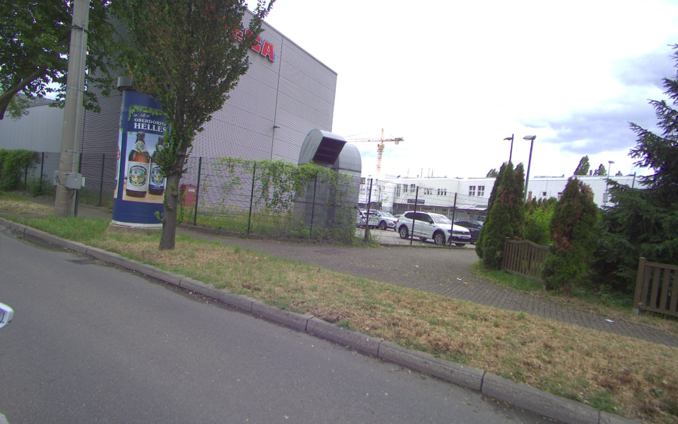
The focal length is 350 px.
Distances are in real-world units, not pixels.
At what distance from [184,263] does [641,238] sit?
9.89m

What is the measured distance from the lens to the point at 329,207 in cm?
1355

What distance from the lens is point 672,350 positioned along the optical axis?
455 cm

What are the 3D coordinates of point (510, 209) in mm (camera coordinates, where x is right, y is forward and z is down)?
(5182, 10622, -348)

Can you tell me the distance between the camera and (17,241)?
8.73 m

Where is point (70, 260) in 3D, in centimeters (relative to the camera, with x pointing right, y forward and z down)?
(-565, 728, 79)

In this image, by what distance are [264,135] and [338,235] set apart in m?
13.2

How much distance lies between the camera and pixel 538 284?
867 centimetres

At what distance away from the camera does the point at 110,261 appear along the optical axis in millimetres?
7344

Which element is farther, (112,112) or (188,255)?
(112,112)

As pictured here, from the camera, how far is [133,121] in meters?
9.53

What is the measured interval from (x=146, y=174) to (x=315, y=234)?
20.6 feet

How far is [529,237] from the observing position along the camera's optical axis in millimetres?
11013

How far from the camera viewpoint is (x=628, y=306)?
7360 mm

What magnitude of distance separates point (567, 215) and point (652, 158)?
279 cm

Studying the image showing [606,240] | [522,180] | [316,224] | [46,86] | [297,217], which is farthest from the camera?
[46,86]

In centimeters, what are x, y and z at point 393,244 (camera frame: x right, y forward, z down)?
(244, 1608, 101)

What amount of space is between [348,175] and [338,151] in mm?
1108

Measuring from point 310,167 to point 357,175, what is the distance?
3125mm

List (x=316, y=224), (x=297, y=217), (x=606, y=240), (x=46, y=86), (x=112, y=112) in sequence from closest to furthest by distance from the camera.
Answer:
1. (x=606, y=240)
2. (x=297, y=217)
3. (x=316, y=224)
4. (x=46, y=86)
5. (x=112, y=112)

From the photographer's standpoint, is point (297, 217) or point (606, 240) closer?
point (606, 240)

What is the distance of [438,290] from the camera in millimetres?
7506

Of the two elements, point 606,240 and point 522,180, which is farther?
point 522,180
